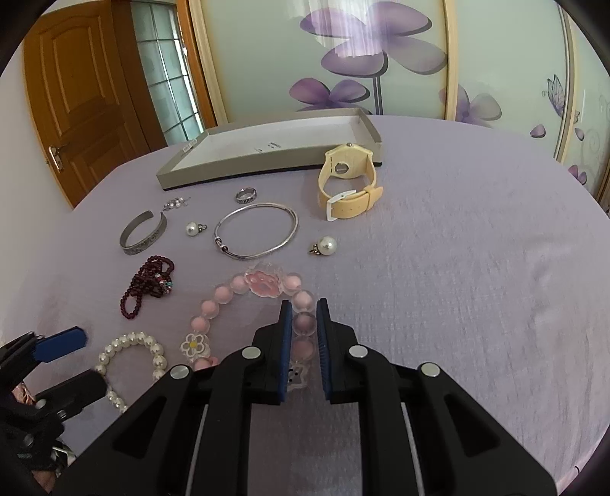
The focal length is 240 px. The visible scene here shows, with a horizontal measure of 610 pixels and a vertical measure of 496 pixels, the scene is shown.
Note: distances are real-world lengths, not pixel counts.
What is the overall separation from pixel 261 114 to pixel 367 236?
74.6 centimetres

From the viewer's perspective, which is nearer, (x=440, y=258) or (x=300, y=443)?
(x=300, y=443)

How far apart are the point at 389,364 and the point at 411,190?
18.3 centimetres

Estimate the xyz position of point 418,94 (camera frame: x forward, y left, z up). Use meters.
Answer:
(0.607, -0.387, 0.525)

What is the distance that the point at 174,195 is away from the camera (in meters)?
0.27

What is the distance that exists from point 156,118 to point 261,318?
208.1 centimetres

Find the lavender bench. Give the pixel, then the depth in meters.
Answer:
(457,267), 0.140 meters

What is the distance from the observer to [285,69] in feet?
1.97

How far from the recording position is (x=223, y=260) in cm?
17.5

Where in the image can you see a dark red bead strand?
(151,280)

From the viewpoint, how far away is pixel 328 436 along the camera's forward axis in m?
0.09

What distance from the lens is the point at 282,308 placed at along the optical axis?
0.11 meters

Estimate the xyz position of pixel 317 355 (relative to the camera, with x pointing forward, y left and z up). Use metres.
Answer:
(0.114, -0.007, -0.056)

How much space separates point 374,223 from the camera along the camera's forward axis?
182mm

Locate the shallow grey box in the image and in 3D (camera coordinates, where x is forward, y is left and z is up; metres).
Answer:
(266, 162), at (0.254, 0.043, 0.097)

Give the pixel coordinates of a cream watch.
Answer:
[349,179]

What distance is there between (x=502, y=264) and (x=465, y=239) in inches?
1.53

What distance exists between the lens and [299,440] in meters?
0.08

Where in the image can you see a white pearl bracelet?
[129,355]

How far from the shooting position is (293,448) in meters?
0.08

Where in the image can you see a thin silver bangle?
(255,231)

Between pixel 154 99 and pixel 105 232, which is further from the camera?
pixel 154 99

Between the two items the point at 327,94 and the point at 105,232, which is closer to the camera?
the point at 105,232
